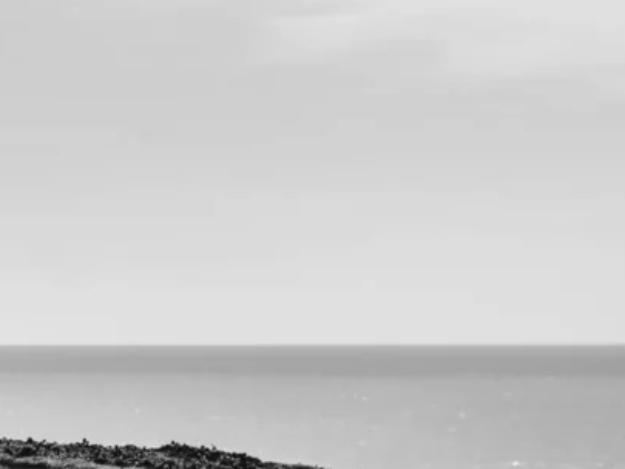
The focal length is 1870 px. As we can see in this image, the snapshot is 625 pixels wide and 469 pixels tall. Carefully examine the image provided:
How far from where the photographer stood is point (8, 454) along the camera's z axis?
16.9 meters

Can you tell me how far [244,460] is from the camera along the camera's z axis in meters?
18.7

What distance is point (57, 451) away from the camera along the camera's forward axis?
17.7 metres

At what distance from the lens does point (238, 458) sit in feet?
62.1
